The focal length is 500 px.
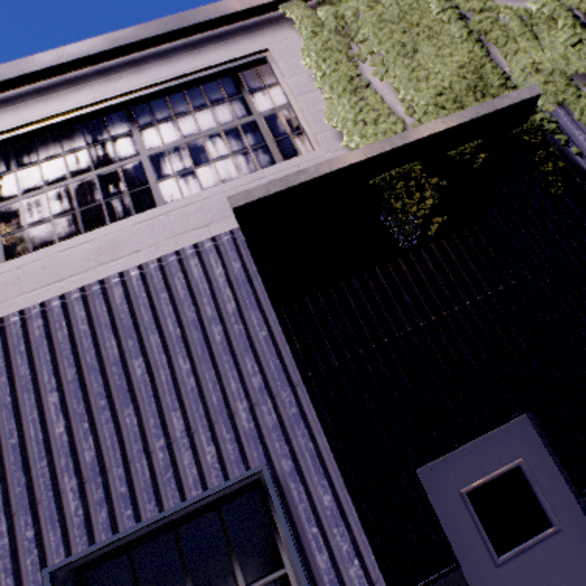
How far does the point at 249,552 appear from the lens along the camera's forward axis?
378cm

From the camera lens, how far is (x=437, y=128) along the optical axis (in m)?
4.16

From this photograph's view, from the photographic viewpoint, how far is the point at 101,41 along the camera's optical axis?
540cm

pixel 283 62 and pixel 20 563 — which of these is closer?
pixel 20 563

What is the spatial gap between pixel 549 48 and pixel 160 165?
431cm

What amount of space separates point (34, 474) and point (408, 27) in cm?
542

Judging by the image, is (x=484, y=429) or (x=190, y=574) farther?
(x=484, y=429)

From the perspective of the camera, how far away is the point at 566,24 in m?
4.92

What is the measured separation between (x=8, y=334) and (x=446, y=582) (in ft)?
15.4

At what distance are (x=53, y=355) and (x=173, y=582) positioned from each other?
194cm

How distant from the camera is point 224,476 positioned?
384cm

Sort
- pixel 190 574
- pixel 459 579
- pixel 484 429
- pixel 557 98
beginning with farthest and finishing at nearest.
pixel 484 429, pixel 459 579, pixel 557 98, pixel 190 574

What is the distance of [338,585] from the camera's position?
11.5ft

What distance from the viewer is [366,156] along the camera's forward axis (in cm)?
412

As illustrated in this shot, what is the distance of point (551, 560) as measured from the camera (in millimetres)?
5209

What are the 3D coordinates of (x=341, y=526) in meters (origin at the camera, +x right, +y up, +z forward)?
(0.36, -1.62, 3.62)

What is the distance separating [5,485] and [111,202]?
8.11ft

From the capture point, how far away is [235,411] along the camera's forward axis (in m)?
4.00

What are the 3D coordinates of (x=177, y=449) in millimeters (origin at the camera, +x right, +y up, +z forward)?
(-824, -1143, 3948)

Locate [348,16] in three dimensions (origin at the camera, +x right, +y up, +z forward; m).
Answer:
(0.64, 3.14, 5.35)

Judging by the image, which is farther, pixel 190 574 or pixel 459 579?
pixel 459 579

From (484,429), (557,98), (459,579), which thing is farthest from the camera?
(484,429)

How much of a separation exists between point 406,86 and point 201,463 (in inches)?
155
